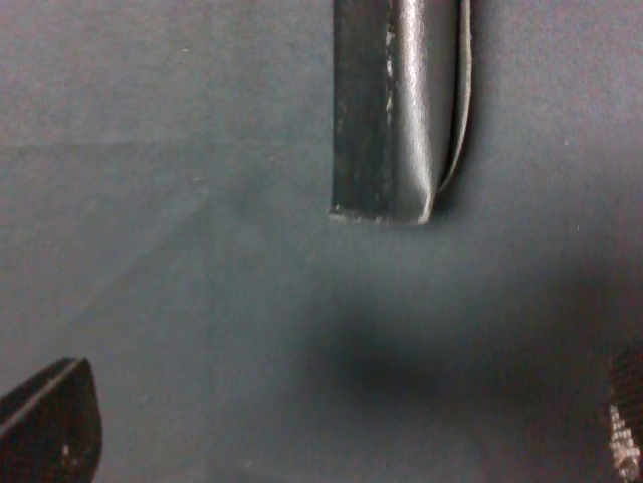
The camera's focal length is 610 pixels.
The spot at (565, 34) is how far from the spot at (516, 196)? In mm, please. 69mm
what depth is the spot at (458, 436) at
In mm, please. 285mm
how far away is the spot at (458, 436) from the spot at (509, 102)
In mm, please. 152mm
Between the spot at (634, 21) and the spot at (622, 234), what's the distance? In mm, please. 90mm
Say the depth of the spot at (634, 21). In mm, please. 257mm
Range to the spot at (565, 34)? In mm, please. 256mm
